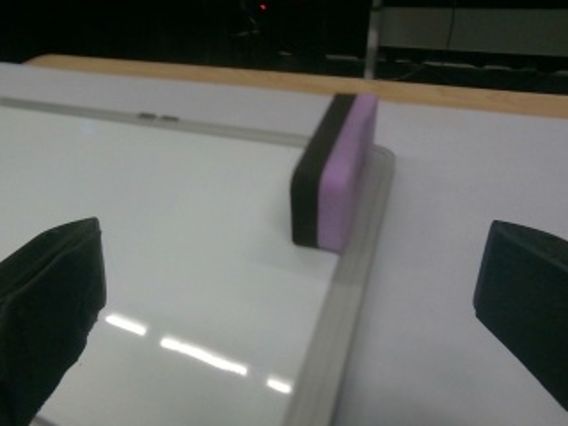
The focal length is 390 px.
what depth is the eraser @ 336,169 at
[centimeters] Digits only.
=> 19.6
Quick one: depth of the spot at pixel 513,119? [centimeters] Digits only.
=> 34.9
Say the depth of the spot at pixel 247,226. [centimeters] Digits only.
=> 24.1
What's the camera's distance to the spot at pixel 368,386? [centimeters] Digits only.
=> 17.1
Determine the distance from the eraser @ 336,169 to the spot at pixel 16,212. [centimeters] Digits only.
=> 22.5
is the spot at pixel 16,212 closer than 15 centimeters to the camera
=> no
